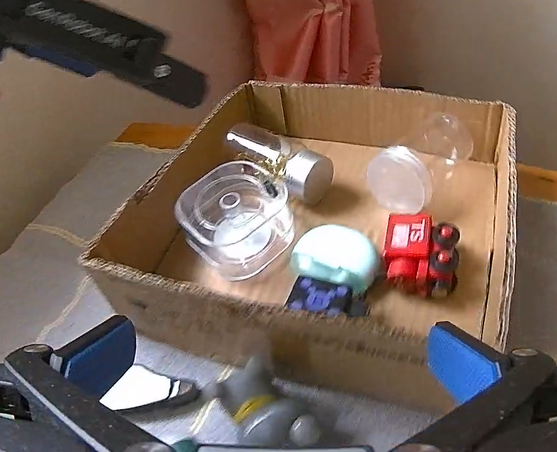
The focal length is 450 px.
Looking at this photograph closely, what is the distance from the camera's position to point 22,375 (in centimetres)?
7.5

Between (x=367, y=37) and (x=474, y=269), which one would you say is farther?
(x=367, y=37)

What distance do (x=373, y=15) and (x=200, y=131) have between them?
2.004 feet

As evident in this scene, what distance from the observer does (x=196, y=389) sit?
0.892 ft

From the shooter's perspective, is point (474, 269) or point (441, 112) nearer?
point (474, 269)

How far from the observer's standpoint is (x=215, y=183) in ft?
1.10

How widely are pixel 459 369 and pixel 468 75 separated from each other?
1063 millimetres

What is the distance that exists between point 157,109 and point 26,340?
465 mm

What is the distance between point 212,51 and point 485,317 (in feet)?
2.31

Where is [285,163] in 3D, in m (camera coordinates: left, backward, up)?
(-0.005, -0.355, 0.049)

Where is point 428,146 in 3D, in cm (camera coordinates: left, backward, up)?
(-13.6, -39.5, 7.2)

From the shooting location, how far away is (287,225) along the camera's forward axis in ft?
1.08

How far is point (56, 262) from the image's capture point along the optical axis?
38.3 cm

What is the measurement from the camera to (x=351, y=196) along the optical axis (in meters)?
0.38

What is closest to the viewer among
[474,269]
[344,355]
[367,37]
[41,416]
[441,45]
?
[41,416]

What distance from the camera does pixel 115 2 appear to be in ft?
1.81

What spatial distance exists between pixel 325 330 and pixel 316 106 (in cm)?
25.7

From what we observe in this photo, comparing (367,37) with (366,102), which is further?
(367,37)

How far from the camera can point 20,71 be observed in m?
0.45

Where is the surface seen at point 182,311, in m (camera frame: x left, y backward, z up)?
(0.056, -0.260, -0.050)

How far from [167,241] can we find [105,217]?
0.355ft

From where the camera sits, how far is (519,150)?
1067 millimetres

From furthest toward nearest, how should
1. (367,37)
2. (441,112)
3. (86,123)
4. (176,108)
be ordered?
(367,37) > (176,108) > (86,123) > (441,112)
